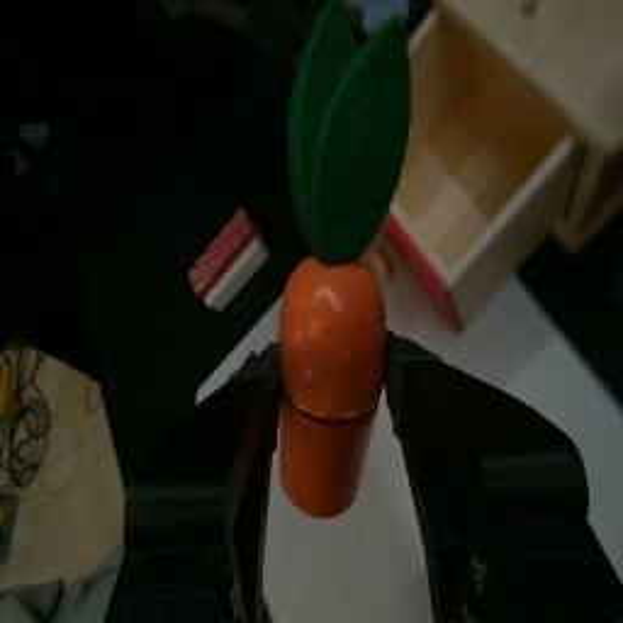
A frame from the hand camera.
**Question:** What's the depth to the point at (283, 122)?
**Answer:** 425 millimetres

